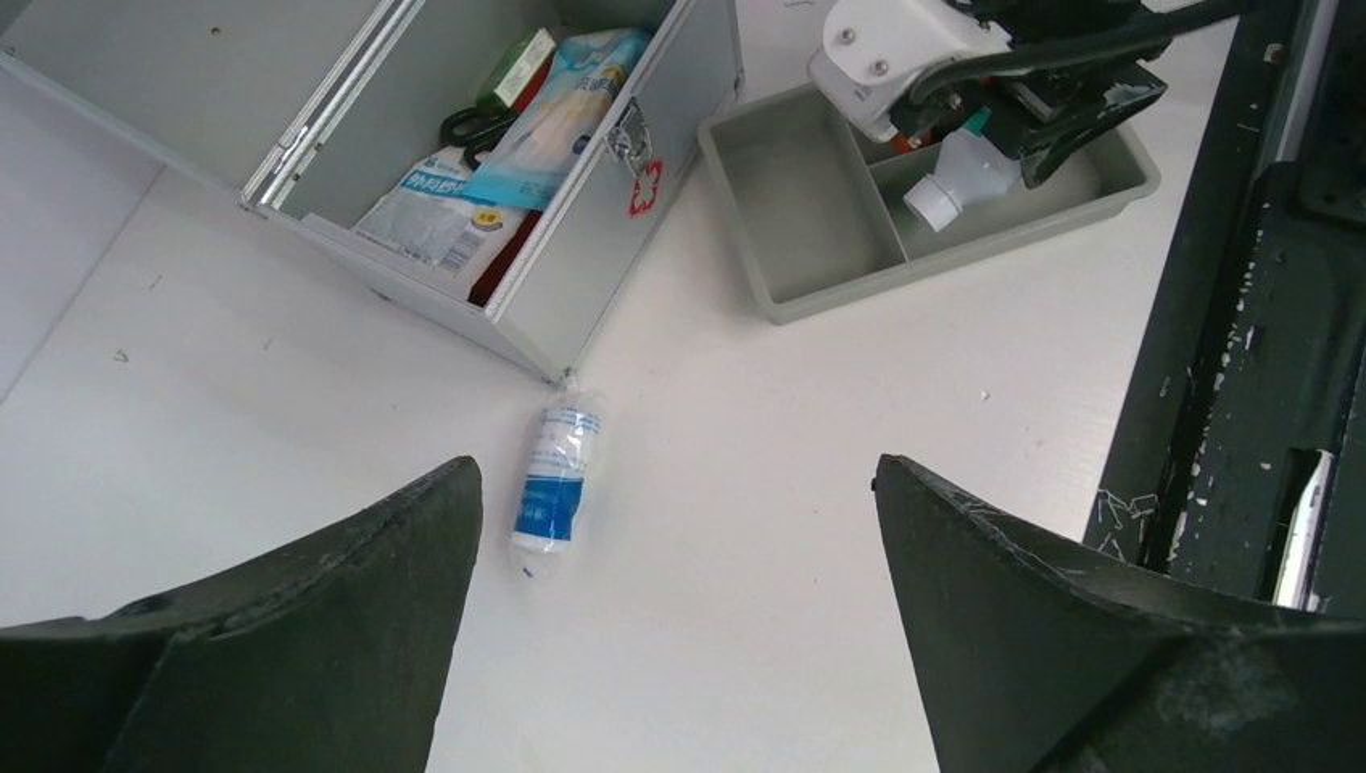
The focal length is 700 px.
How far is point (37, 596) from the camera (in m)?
0.45
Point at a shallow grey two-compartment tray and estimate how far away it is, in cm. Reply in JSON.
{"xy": [836, 245], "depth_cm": 43.6}
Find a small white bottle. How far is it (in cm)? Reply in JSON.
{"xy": [571, 417], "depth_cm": 39.8}
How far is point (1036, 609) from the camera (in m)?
0.08
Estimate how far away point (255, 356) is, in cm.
48.1
